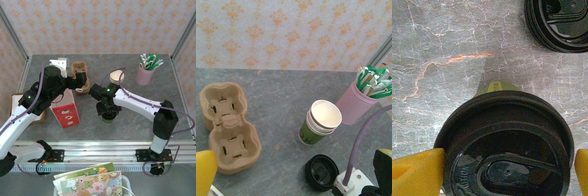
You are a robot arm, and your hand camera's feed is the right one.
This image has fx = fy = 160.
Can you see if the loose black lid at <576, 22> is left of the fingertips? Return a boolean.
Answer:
false
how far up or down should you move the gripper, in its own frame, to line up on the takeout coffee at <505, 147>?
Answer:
up 1.2 centimeters
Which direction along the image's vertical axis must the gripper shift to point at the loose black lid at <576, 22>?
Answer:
up
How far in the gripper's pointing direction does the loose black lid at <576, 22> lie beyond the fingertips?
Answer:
10.6 centimeters
